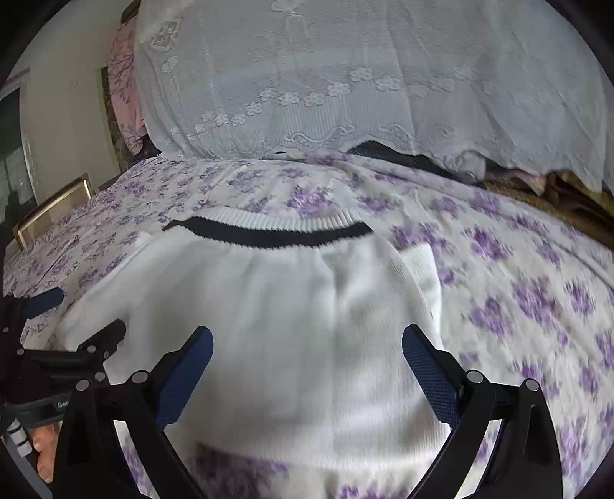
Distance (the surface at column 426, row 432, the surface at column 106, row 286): 317 millimetres
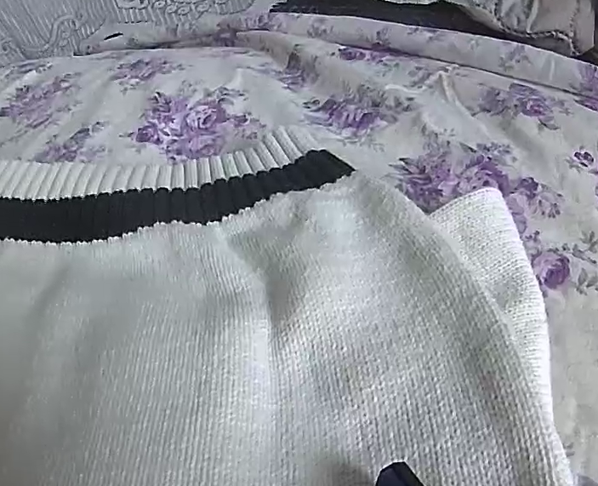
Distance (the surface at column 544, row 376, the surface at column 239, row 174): 153 millimetres
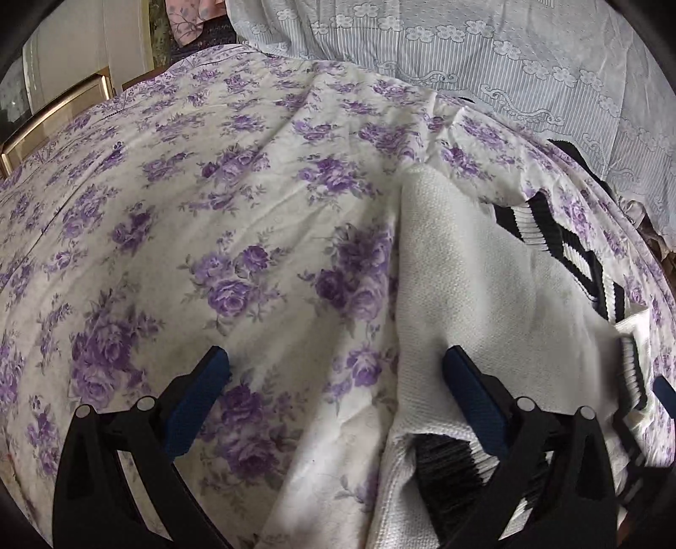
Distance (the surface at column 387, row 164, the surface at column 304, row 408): 186 millimetres
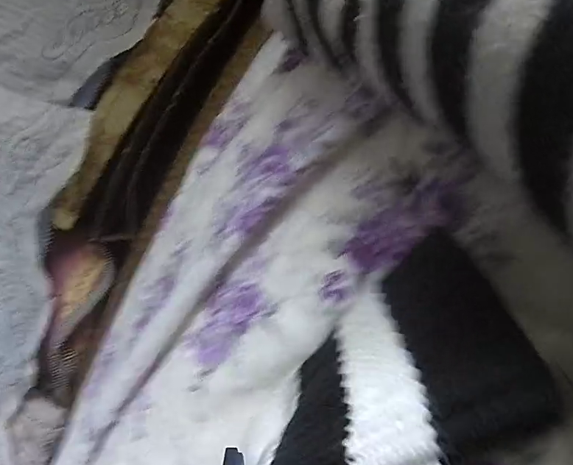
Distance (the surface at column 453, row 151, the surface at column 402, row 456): 73 millimetres
